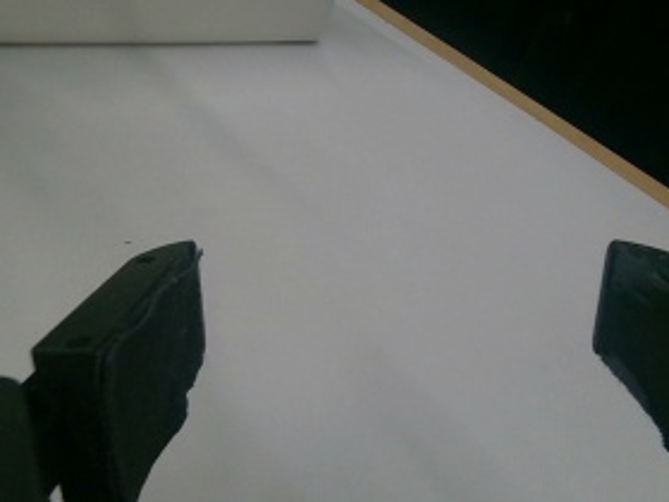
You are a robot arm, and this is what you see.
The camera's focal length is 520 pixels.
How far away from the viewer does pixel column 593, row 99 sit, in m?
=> About 1.613 m.
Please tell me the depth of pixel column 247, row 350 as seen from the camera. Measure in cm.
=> It's about 20.1 cm away.
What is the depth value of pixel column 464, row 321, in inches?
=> Around 9.6 in.
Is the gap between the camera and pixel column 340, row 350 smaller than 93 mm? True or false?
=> False.
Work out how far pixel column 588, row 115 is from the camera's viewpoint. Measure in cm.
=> Roughly 164.2 cm from the viewpoint.
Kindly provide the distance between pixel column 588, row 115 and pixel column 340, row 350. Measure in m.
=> roughly 1.719 m
